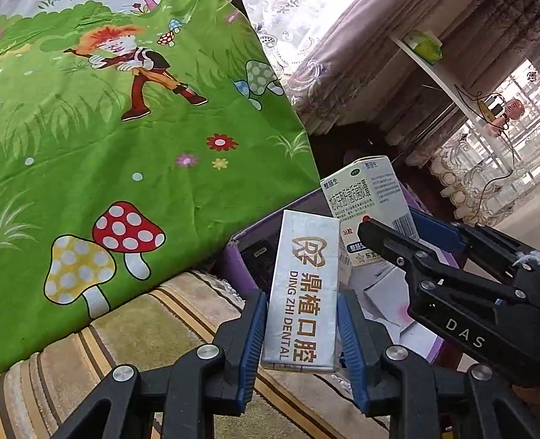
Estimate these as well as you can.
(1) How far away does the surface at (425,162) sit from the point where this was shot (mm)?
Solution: 1622
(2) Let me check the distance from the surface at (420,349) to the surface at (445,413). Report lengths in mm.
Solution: 318
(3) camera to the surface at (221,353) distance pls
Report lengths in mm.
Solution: 80
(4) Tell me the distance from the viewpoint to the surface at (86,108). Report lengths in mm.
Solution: 263
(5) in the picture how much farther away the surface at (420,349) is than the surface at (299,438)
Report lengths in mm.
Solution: 201
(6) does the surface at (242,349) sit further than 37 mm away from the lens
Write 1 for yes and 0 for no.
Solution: 1
